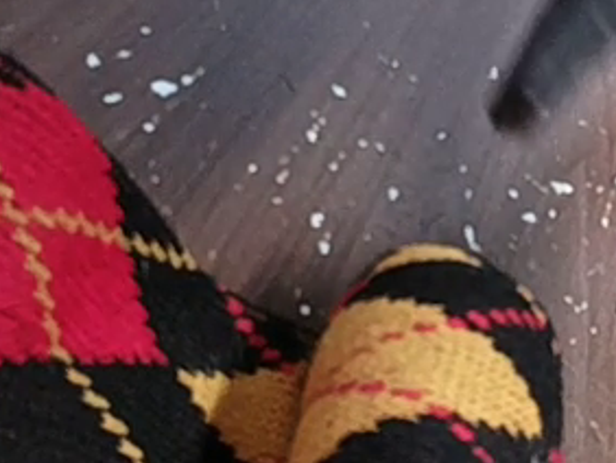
So how much further back is the surface at [309, 9] than the surface at [518, 295], then? about 0.078 meters
So how much further back is the surface at [309, 256] than the surface at [433, 444], then? about 0.062 meters
So how much further back is the surface at [295, 171] than the surface at [167, 289], then? about 0.050 meters
Estimate the camera's range to the surface at [593, 339]. about 0.166 meters
Measure the straight-line distance from the surface at [433, 444] to the surface at [593, 339]. about 0.104 meters
